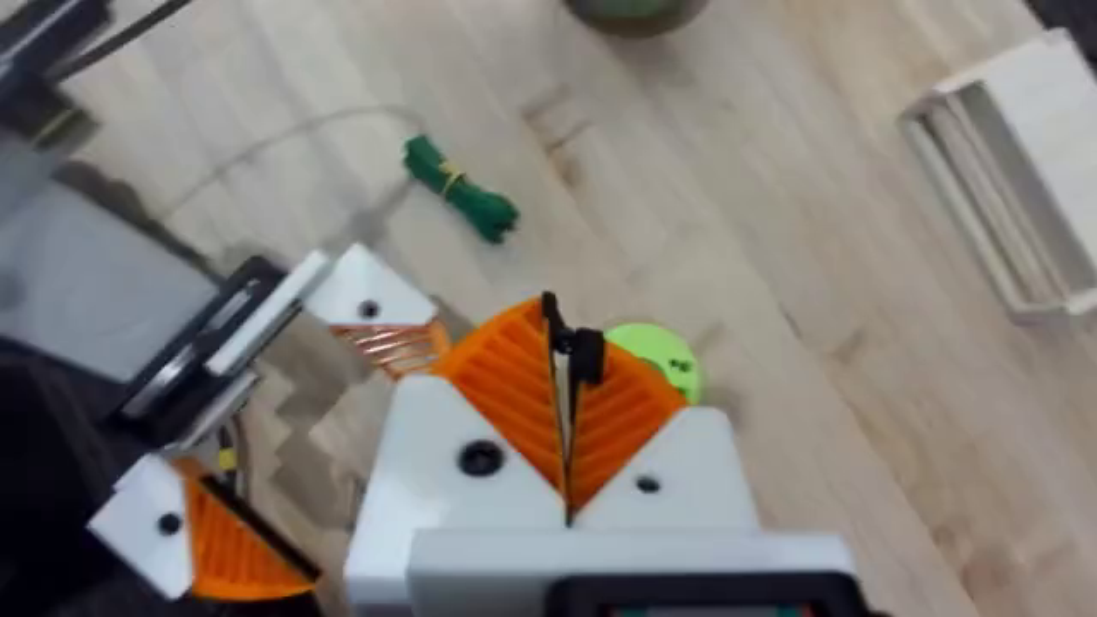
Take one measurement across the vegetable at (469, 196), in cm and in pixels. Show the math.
True size: about 10.2 cm
Edges: (406, 140), (510, 232)
Apparent size = sqrt((510 - 406)^2 + (232 - 140)^2) = 139 px
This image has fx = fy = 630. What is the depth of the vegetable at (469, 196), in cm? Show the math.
Distance = focal length * true size / apparent size = 630 * 10.2 / 139 = 46.2 cm
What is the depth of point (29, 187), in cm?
20.8
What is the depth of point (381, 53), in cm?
50.0
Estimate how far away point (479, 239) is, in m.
0.48
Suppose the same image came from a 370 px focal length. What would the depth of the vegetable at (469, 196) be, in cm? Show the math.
Distance = focal length * true size / apparent size = 370 * 10.2 / 139 = 27.2 cm
